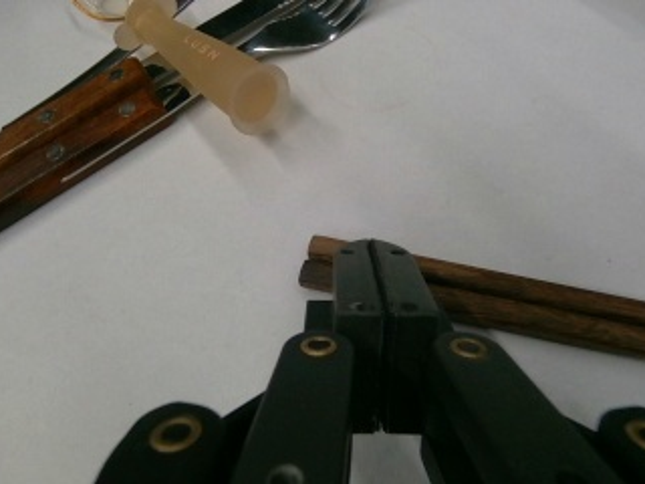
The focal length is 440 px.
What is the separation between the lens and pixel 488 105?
13.1 cm

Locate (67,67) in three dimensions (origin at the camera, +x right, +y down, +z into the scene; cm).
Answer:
(-10.2, -7.0, 17.4)

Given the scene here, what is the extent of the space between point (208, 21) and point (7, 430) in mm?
145

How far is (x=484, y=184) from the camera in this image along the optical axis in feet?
0.397

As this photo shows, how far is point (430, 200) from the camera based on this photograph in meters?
0.122

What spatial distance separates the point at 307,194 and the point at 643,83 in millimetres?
103

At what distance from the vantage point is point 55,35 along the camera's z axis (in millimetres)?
184

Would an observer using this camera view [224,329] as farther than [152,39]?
No

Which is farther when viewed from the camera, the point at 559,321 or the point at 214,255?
the point at 214,255

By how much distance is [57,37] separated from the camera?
0.602ft

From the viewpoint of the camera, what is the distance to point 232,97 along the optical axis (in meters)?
0.122

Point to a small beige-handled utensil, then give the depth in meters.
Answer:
[210,65], 0.127 meters

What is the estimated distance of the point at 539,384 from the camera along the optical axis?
3.86 inches

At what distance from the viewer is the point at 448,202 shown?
0.120 meters

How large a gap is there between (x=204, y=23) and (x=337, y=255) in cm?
11.8

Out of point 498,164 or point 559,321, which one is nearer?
point 559,321

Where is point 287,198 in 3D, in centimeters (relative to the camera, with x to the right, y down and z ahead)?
(-1.0, -1.3, 13.0)

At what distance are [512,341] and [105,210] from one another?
12.5 cm
